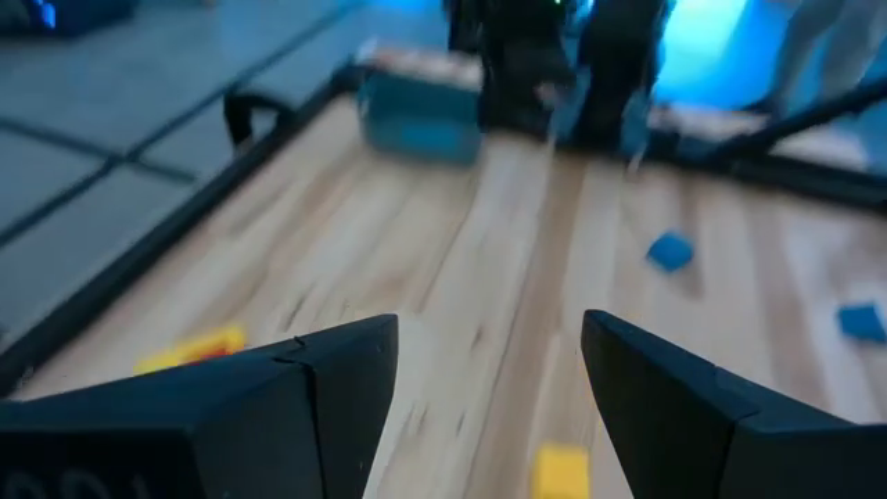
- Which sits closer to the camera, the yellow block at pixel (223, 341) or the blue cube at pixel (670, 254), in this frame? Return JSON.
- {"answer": "yellow block"}
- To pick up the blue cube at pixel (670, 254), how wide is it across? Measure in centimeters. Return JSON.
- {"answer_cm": 3.6}
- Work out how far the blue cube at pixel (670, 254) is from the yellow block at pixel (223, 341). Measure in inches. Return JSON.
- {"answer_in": 16.0}
